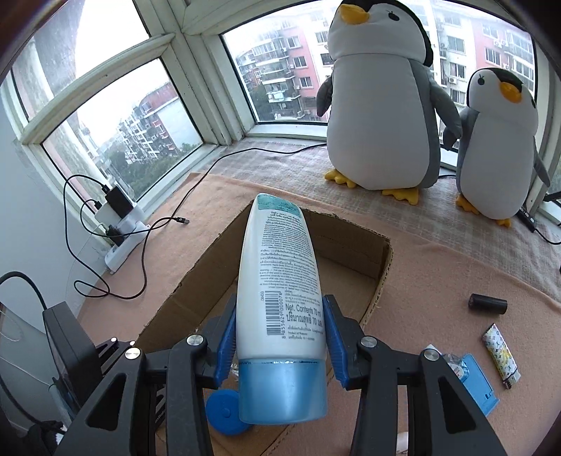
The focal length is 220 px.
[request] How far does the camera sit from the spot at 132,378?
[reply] It's about 5.1 centimetres away.
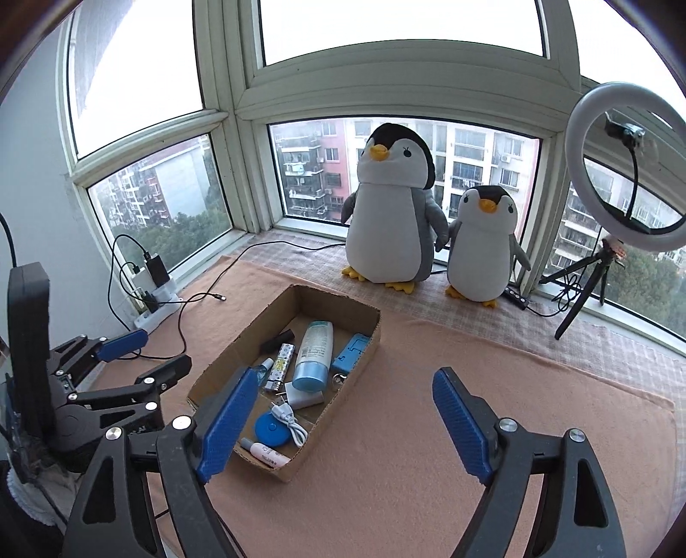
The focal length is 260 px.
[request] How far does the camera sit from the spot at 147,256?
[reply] It's about 45.6 centimetres away.
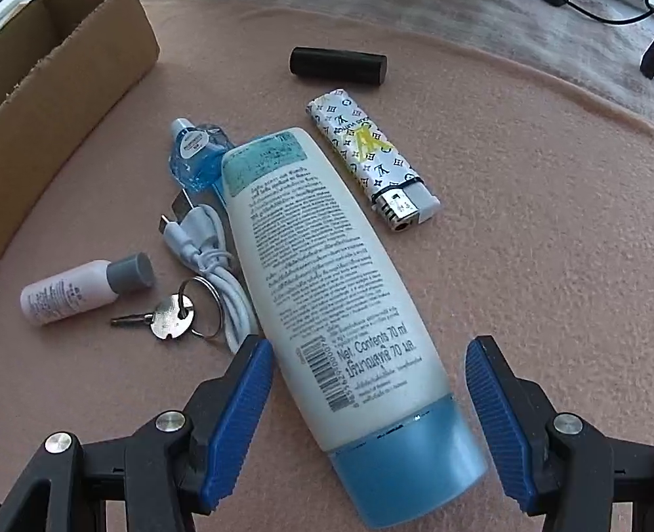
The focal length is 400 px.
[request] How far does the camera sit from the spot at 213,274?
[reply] It's about 15.2 centimetres away.
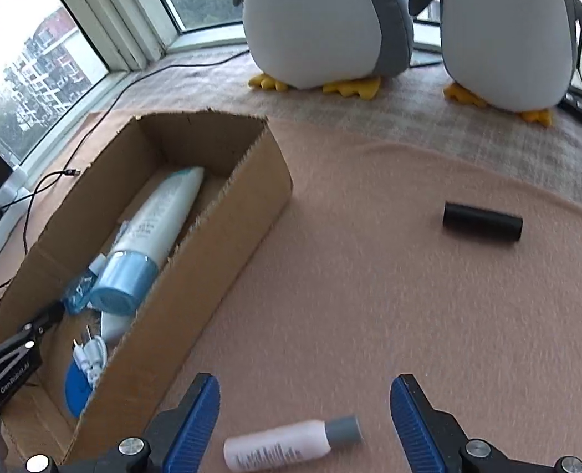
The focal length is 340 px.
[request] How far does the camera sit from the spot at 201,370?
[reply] It's about 19.6 centimetres away.
